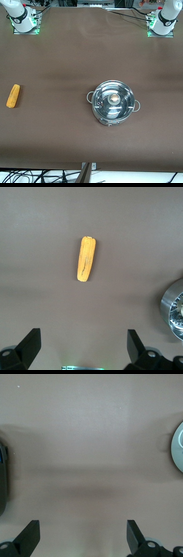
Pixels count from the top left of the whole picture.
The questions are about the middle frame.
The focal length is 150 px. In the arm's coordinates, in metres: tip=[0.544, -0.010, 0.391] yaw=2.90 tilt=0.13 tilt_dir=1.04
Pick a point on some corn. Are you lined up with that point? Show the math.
Corn: pixel (86, 258)
Where the gripper would land: (94, 270)
Gap right in the image ~ -0.025 m
Gap up in the image ~ 0.047 m
Image right, in the arm's axes = (cos(yaw), sin(yaw)) = (cos(2.90), sin(2.90)) = (-0.971, 0.239)
Image up, in the arm's axes = (-sin(yaw), cos(yaw)) = (-0.239, -0.971)
Move = gap right * image right + gap up * image up = -0.025 * (-0.971, 0.239) + 0.047 * (-0.239, -0.971) = (0.013, -0.052) m
New position = tip + move = (0.544, -0.010) + (0.013, -0.052) = (0.557, -0.062) m
Length of the move = sqrt(0.013**2 + (-0.052)**2) = 0.054 m
Lined up (within 0.02 m)? 0.054 >= 0.02, so no
